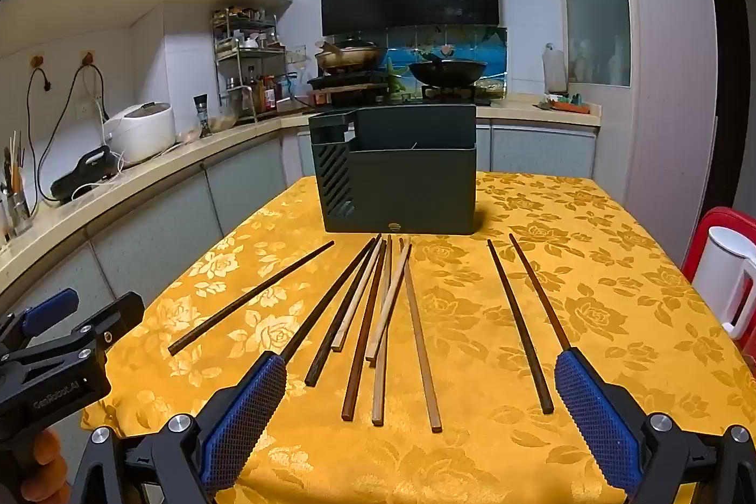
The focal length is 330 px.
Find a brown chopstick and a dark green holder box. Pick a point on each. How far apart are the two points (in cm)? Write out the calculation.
Brown chopstick: at (540, 383), depth ≈ 21.8 cm
Dark green holder box: at (390, 167), depth ≈ 39.6 cm
Gap in the image plane ≈ 23.9 cm
Depth gap = 39.6 − 21.8 = 17.8 cm
Total distance = √(gap in the image plane² + depth gap²) = √(23.9² + 17.8²) = 29.8 cm
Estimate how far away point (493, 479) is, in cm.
15.8
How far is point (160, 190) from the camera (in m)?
0.636
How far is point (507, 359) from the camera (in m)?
0.244
